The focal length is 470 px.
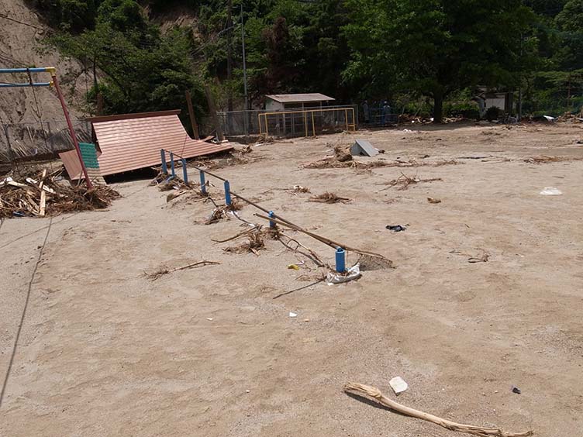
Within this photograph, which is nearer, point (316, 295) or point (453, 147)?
point (316, 295)

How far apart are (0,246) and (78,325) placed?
16.3ft

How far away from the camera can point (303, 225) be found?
27.6ft

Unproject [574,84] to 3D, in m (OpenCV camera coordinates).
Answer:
(25.02, -11.88, 41.72)

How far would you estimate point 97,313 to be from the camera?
5422 millimetres

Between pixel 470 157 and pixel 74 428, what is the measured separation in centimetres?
1485

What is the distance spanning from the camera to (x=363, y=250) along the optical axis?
22.0 feet

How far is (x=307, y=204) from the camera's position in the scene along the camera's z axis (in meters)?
10.1

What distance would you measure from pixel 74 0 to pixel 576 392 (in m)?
49.3

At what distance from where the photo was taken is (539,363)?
3.69m

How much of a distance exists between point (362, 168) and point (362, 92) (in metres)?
23.4

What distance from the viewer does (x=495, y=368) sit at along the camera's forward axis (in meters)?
3.67

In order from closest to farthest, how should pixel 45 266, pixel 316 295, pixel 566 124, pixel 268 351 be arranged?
pixel 268 351 → pixel 316 295 → pixel 45 266 → pixel 566 124

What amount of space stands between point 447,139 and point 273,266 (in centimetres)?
1813

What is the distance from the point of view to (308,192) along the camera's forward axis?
11.5 metres

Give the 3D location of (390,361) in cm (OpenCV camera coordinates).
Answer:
(82, 118, 391)

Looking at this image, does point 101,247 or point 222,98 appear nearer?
point 101,247

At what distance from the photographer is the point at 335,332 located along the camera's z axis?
177 inches

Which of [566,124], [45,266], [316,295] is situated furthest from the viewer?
[566,124]

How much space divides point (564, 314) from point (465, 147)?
51.3ft

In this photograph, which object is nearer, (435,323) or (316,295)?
(435,323)

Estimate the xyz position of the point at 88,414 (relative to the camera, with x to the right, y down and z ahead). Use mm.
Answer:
(-1520, 1467, 3541)

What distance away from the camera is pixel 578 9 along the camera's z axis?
56.9 m
